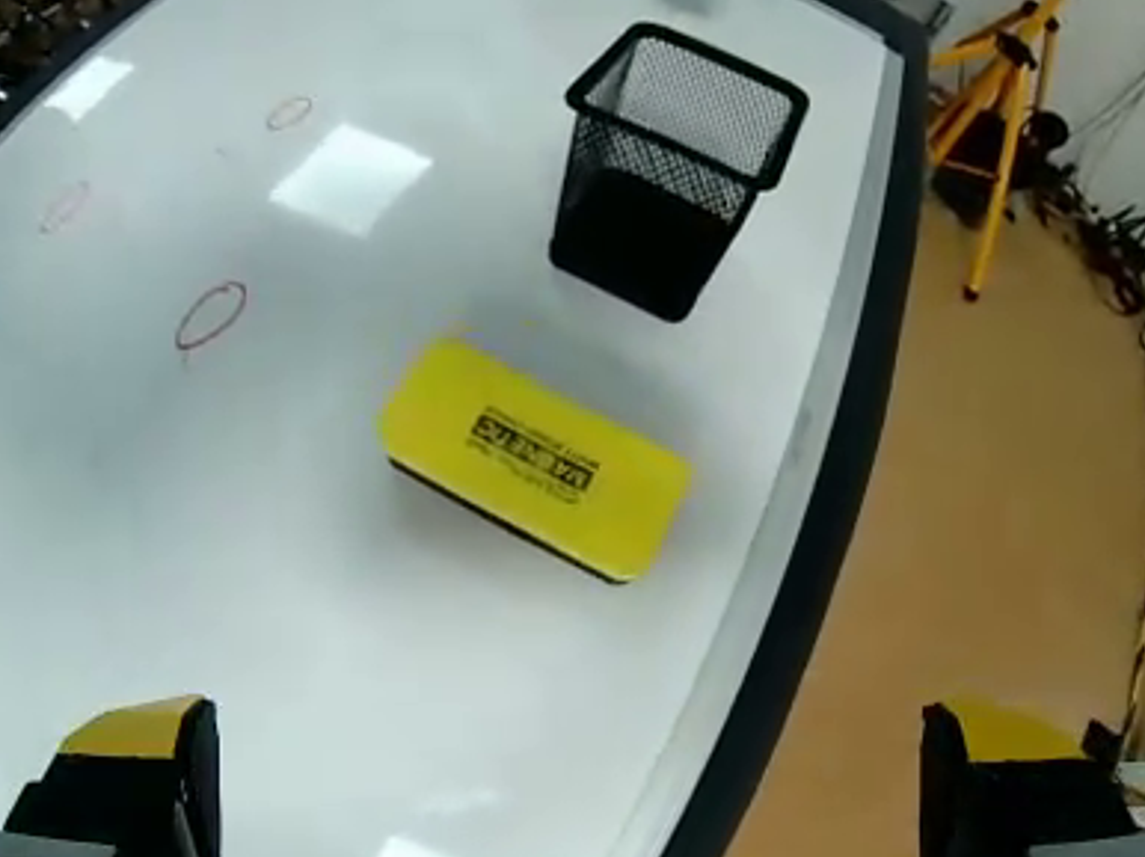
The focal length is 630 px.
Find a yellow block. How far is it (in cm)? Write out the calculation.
Location: (559, 472)
Opposite edges: (398, 388), (666, 530)
Span in pixels = √((666 - 398)² + (530 - 388)²) = 303 px
True span ≈ 10.9 cm
Depth = focal length · true span / span in pixels = 630 · 10.9 / 303 = 22.7 cm
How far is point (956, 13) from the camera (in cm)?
134.8
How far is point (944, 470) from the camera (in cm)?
119.8
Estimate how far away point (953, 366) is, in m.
1.30
